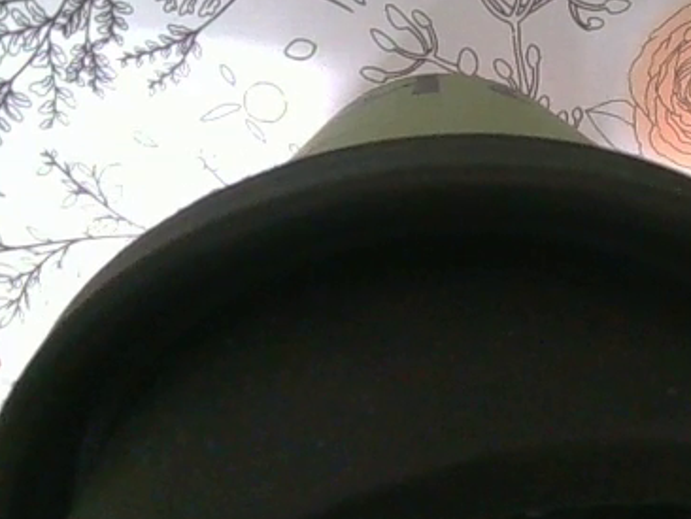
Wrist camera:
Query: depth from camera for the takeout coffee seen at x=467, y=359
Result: 0.054 m
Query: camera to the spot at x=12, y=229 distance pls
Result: 0.180 m
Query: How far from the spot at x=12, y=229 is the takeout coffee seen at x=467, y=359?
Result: 0.152 m
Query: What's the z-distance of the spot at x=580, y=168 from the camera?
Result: 0.059 m
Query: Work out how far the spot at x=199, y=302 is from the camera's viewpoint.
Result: 0.067 m
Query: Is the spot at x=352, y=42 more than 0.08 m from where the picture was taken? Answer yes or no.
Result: Yes
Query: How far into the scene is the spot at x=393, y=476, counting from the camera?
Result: 0.049 m
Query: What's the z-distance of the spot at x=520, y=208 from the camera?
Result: 0.060 m
